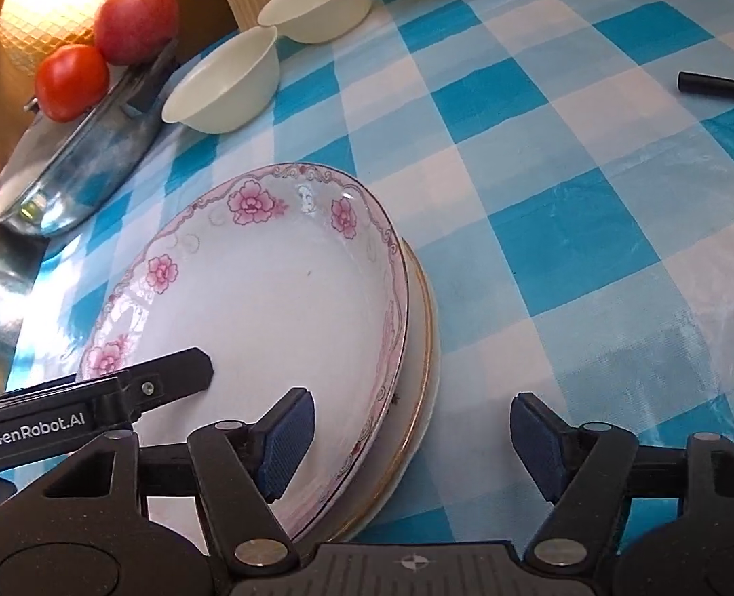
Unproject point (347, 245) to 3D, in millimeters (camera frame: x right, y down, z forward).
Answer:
(-7, -19, 187)

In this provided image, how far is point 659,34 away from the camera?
0.738 ft

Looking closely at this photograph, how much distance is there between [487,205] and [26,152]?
454mm

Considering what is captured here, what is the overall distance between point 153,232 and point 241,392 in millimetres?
229

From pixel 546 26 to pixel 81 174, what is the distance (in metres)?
0.401

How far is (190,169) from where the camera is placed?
38.9 cm

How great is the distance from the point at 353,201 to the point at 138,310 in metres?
0.130

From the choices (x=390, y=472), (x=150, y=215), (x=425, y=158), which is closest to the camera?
(x=390, y=472)

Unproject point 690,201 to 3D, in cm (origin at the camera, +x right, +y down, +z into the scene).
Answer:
(13.0, -3.9, 17.1)

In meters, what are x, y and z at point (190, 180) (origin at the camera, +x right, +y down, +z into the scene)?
(-0.140, -0.091, 0.376)

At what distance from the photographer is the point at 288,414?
0.382 feet

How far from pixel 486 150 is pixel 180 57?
0.485 meters

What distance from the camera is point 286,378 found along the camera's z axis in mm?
181

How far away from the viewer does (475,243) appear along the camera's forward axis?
0.214 metres

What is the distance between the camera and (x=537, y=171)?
0.714 feet

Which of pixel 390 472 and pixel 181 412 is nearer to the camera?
pixel 390 472

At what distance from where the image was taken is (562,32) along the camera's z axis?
262 mm

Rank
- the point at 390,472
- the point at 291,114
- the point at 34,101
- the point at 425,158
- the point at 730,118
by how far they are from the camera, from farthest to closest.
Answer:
1. the point at 34,101
2. the point at 291,114
3. the point at 425,158
4. the point at 730,118
5. the point at 390,472

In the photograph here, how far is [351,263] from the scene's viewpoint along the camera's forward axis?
0.611ft

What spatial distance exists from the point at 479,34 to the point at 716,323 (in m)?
0.243

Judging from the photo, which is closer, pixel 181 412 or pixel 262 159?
pixel 181 412

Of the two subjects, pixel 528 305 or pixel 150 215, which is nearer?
pixel 528 305

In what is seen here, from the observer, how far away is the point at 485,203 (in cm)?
22.3
